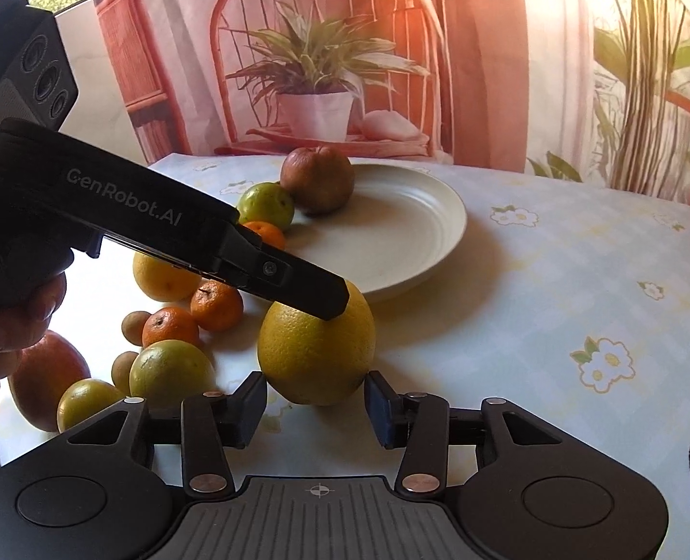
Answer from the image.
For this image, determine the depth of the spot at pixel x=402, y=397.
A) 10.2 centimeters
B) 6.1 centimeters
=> A
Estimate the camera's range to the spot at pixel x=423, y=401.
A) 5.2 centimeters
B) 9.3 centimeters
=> B
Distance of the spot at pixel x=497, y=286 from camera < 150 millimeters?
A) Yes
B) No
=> B
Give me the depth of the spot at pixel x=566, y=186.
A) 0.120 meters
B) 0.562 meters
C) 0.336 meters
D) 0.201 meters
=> C
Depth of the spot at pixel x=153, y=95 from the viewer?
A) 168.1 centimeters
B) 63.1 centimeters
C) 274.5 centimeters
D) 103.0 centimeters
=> B
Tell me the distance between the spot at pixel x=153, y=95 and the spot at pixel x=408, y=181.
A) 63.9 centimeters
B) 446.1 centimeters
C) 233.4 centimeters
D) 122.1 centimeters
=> A
